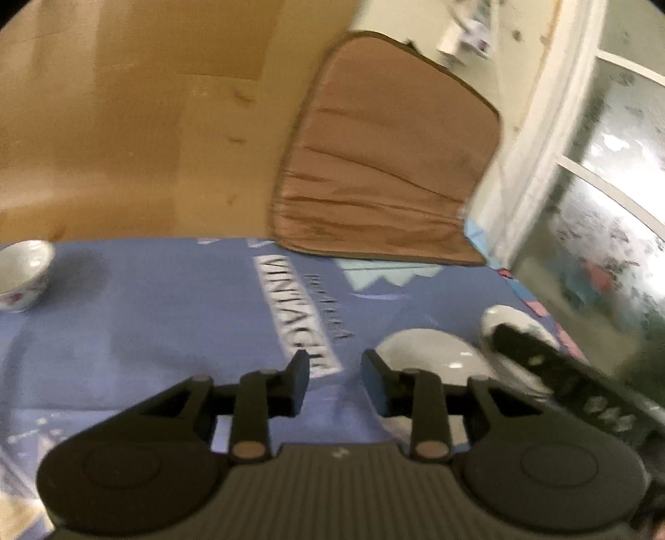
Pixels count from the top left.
what depth is point (95,161) at
Give it in cm. Round it.

27 cm

what depth is point (381,71) at
Give it in cm. Round it.

33 cm

what depth is point (80,195) at
Give it in cm. Round it.

28 cm

what depth is point (471,228) at
Give it in cm. Round it.

60 cm

